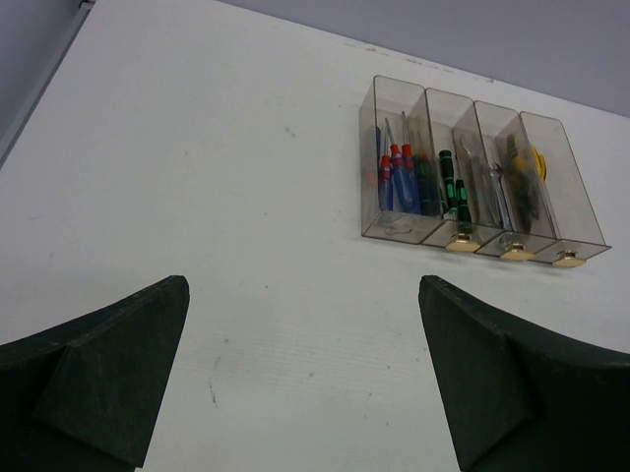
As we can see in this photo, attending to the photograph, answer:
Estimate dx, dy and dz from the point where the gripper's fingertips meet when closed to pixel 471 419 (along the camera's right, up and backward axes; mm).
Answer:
(46, -31, 49)

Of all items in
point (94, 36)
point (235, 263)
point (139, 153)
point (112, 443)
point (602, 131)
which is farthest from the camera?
point (602, 131)

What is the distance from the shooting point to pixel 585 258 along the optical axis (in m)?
0.496

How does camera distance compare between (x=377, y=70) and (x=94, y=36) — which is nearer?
(x=94, y=36)

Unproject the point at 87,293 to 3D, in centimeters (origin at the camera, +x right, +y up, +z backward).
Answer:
(-22.2, -5.0, -36.7)

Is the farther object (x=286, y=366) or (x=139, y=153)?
(x=139, y=153)

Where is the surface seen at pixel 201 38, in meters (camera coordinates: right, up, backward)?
(-0.166, 0.291, -0.546)

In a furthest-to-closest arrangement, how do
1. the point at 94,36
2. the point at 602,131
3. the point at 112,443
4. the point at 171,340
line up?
1. the point at 602,131
2. the point at 94,36
3. the point at 171,340
4. the point at 112,443

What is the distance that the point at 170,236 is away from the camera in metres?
0.412

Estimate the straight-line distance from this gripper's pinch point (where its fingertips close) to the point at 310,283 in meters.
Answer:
0.281

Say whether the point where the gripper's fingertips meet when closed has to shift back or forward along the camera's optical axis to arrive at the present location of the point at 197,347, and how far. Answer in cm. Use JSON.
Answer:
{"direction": "forward", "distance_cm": 22.1}

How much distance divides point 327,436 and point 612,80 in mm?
767

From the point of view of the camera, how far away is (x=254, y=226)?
44.1 cm

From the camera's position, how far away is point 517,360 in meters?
0.076

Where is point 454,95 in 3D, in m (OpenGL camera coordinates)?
(0.195, 0.207, -0.543)

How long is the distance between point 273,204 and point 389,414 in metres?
0.264

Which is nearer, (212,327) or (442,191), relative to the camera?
(212,327)

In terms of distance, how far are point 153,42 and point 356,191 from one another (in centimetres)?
34.7

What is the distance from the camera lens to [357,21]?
60.6 centimetres

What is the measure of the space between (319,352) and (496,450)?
1.053ft

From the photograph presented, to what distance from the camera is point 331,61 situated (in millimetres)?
593

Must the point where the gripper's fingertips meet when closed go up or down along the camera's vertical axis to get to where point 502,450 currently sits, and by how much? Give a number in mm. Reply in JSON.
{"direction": "down", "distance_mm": 30}

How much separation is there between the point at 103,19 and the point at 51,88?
0.460ft

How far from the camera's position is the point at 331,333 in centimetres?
41.0

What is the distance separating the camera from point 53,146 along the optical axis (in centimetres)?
42.4

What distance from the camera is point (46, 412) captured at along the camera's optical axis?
74 millimetres

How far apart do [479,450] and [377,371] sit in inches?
12.66
